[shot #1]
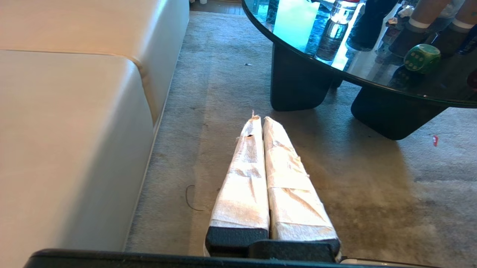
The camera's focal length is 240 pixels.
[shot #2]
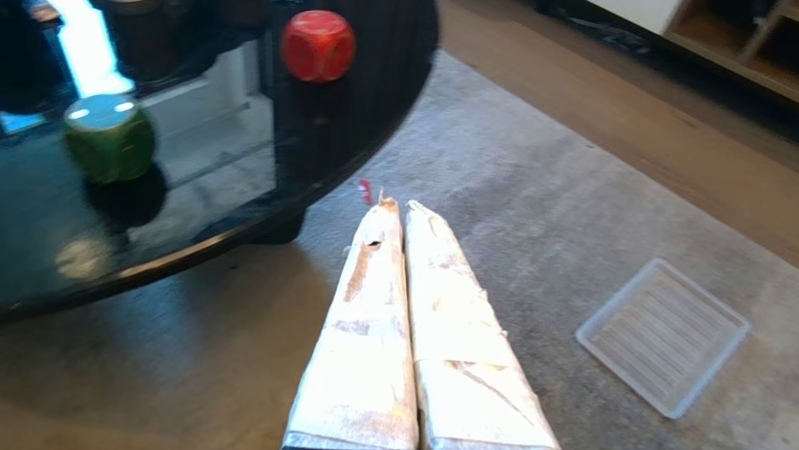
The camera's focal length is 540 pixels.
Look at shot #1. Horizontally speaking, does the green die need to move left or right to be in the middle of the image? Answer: Left.
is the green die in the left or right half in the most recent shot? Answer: Left.
